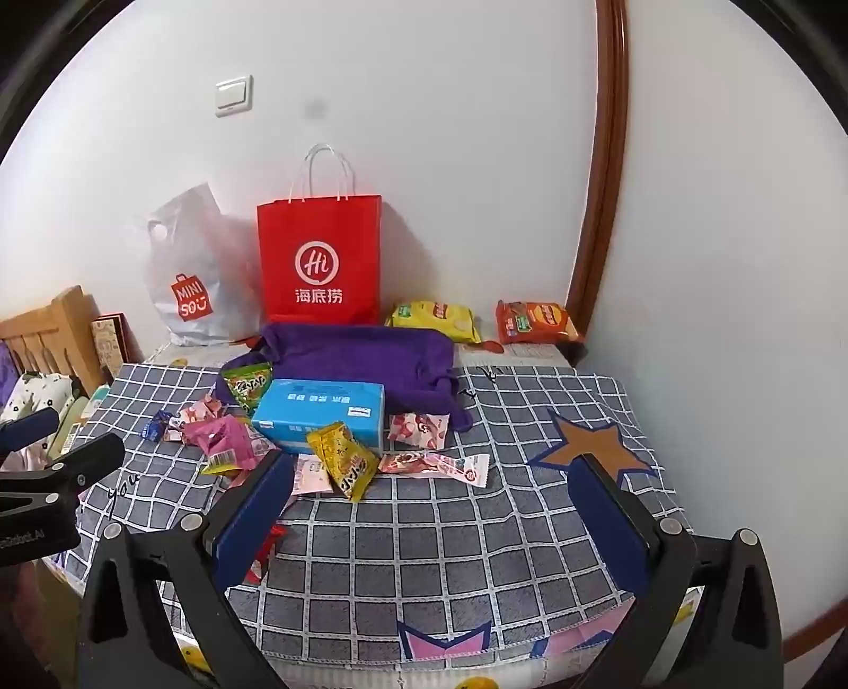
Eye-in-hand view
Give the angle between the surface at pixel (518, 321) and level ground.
Roughly 25 degrees
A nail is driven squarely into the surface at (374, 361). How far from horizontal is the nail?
Roughly 89 degrees
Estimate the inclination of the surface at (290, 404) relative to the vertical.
Roughly 83 degrees
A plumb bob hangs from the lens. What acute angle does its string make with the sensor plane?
Roughly 28 degrees
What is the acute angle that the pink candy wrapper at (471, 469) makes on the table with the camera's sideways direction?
Roughly 9 degrees
